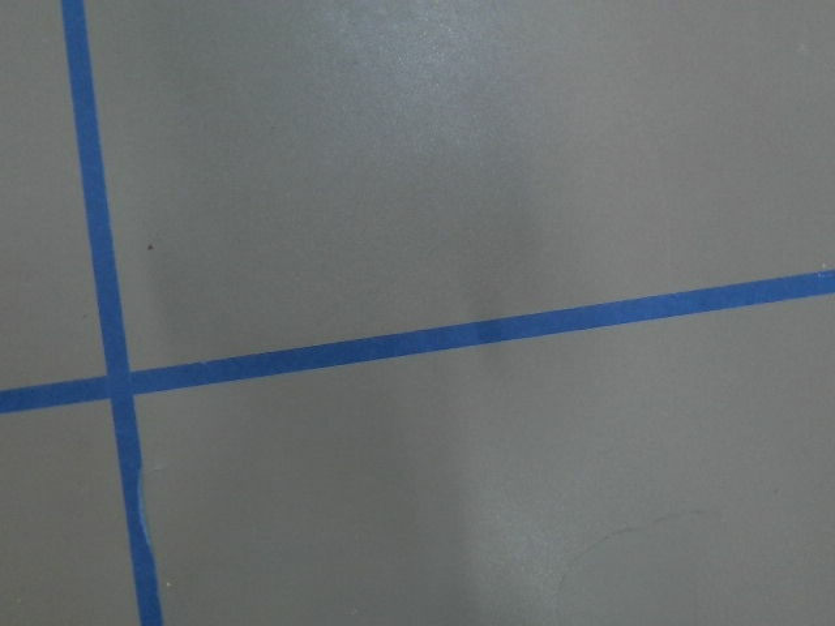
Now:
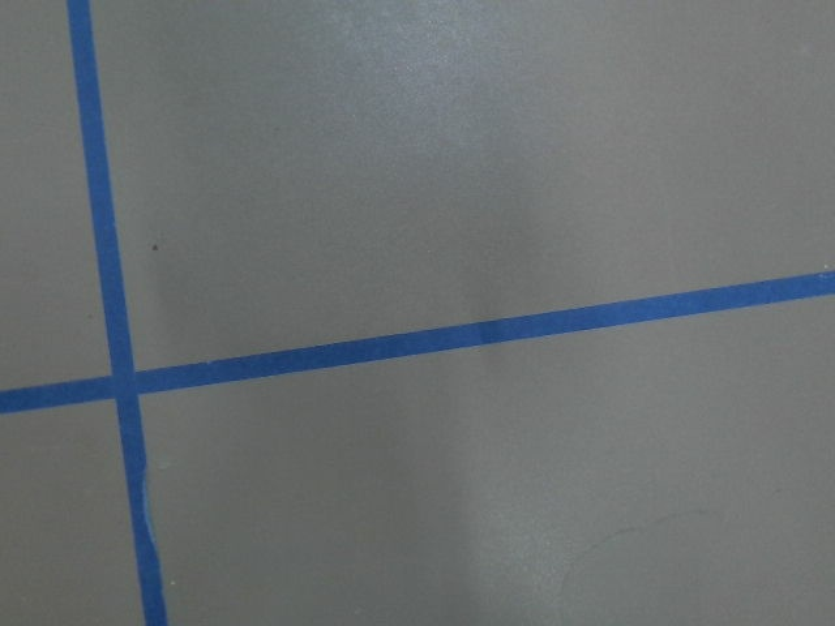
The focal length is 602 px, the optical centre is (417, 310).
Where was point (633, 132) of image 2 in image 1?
[631, 130]
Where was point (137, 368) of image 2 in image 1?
[132, 368]
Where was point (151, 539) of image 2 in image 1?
[147, 540]
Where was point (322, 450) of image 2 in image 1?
[319, 451]
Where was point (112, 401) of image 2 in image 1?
[107, 401]
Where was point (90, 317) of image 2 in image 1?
[85, 317]
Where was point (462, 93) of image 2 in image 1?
[459, 91]
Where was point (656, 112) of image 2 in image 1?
[654, 111]
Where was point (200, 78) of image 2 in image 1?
[195, 77]
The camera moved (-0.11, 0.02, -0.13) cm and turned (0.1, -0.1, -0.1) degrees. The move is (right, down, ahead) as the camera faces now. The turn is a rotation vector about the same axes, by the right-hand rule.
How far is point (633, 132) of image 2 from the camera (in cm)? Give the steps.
In image 1: (631, 130)
Lens distortion: small
Corrected for the turn = (631, 130) rotated by (-0.1, 0.1, 0.1) degrees = (632, 131)
Shift in x = 632 - 633 = -1 px, too small to triangulate
Estimated depth ≈ 26.7 cm
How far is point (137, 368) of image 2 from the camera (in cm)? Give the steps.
In image 1: (132, 368)
Lens distortion: small
Corrected for the turn = (132, 368) rotated by (-0.1, 0.1, 0.1) degrees = (133, 369)
Shift in x = 133 - 137 = -4 px, too small to triangulate
Estimated depth ≈ 26.5 cm
